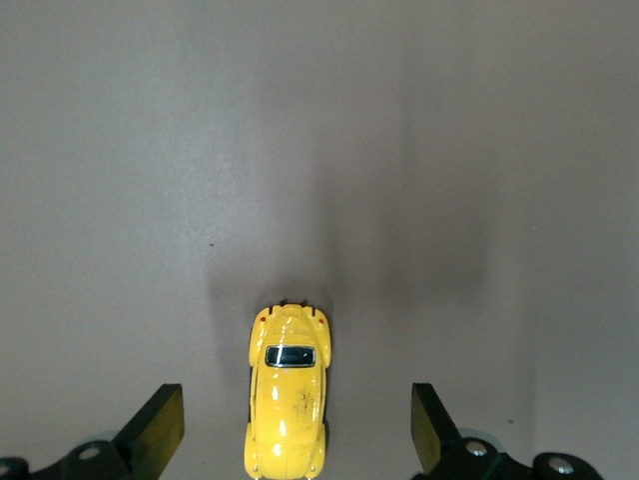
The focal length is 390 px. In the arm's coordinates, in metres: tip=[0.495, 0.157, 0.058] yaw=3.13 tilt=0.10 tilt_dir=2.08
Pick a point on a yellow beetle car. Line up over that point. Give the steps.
Yellow beetle car: pixel (290, 349)
Where the gripper would land: (299, 358)
Offset right in the image ≈ -0.004 m
Offset up in the image ≈ 0.004 m
Image right, in the arm's axes = (cos(yaw), sin(yaw)) = (cos(3.13), sin(3.13)) = (-1.000, 0.012)
Image up, in the arm's axes = (-sin(yaw), cos(yaw)) = (-0.012, -1.000)
Move = offset right · image right + offset up · image up = -0.004 · (-1.000, 0.012) + 0.004 · (-0.012, -1.000) = (0.004, -0.004) m
Goal = tip + move = (0.495, 0.157) + (0.004, -0.004) = (0.499, 0.153) m
Length of the move = √(0.004² + (-0.004)²) = 0.006 m
Already lined up (within 0.02 m)? 0.006 < 0.02, so yes
